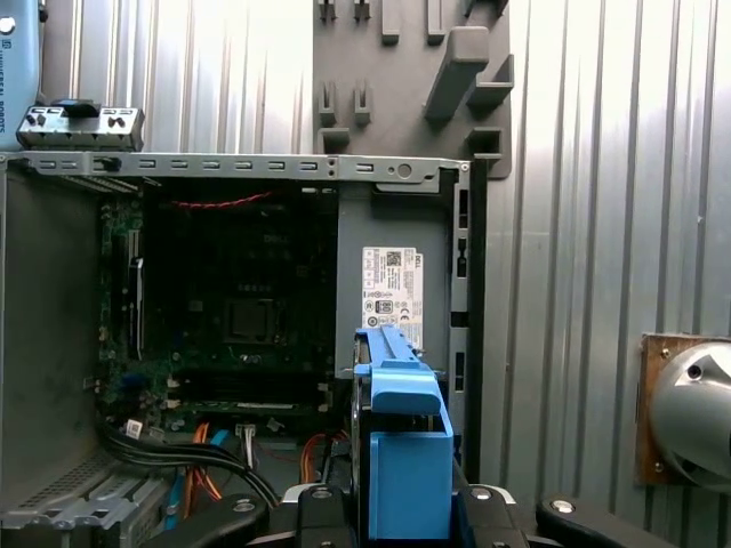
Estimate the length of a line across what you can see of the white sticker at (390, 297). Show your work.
Actual span ~ 4.3 cm
Edge pixels: (362, 297), (423, 298)
Apparent span = sqrt((423 - 362)**2 + (298 - 297)**2) = 61 px
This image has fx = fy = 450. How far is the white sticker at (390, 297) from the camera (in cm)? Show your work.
Depth = focal length * actual span / apparent span = 450 * 4.3 / 61 = 31.7 cm
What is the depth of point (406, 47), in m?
0.470
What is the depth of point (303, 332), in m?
0.459
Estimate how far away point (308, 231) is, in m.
0.457
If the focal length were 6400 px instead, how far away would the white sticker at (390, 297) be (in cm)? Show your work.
Depth = focal length * actual span / apparent span = 6400 * 4.3 / 61 = 451.1 cm
